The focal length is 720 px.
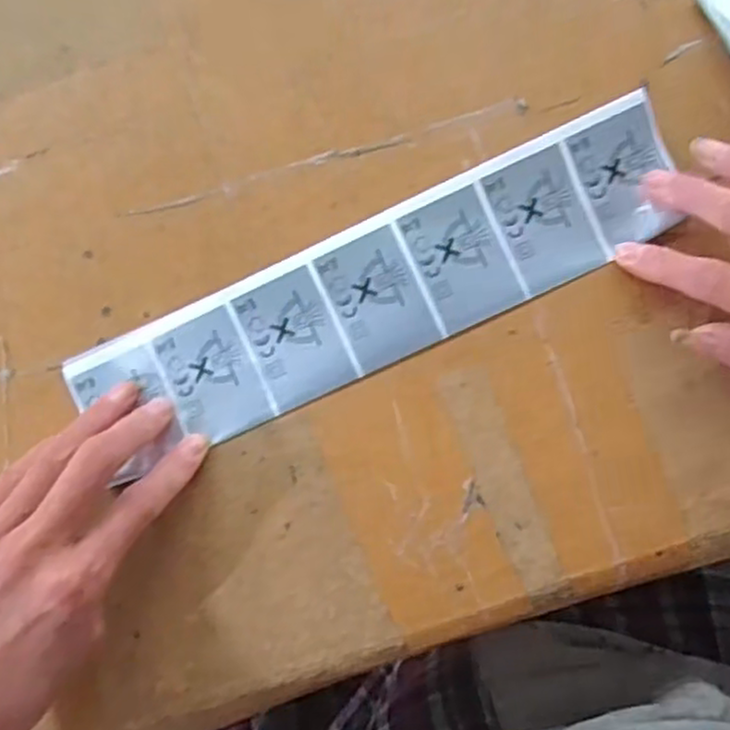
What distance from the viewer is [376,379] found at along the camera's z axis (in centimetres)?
33.0

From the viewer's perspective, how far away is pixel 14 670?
263 mm

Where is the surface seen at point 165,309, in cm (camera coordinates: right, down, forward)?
(-9.5, -2.7, 34.2)

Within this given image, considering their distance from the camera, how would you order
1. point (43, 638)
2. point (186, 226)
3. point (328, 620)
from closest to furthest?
point (43, 638)
point (328, 620)
point (186, 226)

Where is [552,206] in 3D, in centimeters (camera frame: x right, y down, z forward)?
(8.6, -7.3, 33.0)

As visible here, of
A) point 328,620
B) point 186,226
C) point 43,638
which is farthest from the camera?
point 186,226

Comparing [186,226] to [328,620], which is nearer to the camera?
[328,620]

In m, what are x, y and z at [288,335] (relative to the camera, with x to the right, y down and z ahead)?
(-0.035, -0.013, 0.332)

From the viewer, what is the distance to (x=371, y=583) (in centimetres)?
31.3

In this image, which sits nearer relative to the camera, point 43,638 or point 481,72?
point 43,638

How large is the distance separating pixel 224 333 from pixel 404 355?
0.276 feet

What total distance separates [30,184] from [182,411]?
5.48 inches

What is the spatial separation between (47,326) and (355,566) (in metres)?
0.184

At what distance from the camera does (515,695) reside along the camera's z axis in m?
0.362

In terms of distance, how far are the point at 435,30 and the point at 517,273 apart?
0.128 m

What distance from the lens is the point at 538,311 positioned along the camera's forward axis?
1.081 feet

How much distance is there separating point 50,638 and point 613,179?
30.3 cm

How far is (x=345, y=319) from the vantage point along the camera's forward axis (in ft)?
1.083

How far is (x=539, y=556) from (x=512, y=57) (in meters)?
0.235

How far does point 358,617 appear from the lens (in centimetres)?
31.1

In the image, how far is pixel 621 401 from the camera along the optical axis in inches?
12.60

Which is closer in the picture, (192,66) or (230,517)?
(230,517)

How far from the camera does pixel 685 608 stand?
0.421 metres
